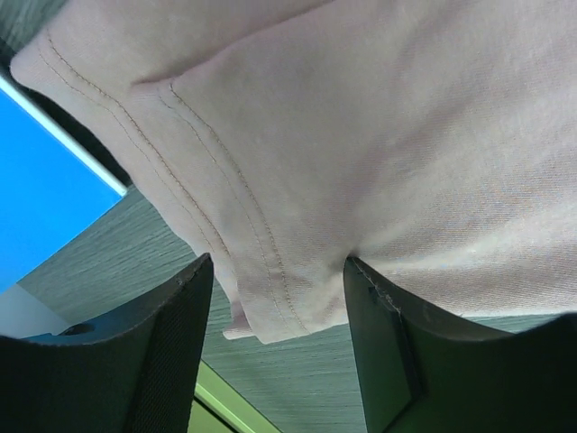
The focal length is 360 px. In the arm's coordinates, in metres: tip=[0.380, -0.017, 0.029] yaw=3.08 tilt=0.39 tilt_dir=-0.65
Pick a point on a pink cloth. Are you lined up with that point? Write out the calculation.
Pink cloth: at (297, 135)
Where the gripper would land: (288, 246)
Gap right in the picture ~ 0.001 m
Gap up in the picture ~ 0.050 m
Picture right, in the arm's axes = (cos(yaw), sin(yaw)) = (cos(3.08), sin(3.08)) = (-0.998, 0.062)
Picture up, in the arm's axes = (-sin(yaw), cos(yaw)) = (-0.062, -0.998)
Move = gap right * picture right + gap up * picture up = 0.001 * (-0.998, 0.062) + 0.050 * (-0.062, -0.998) = (-0.004, -0.050) m
New position = tip + move = (0.380, -0.017) + (-0.004, -0.050) = (0.376, -0.067) m
Distance to move = sqrt((-0.004)**2 + (-0.050)**2) = 0.050 m
Lined up (within 0.02 m)? 0.050 >= 0.02, so no
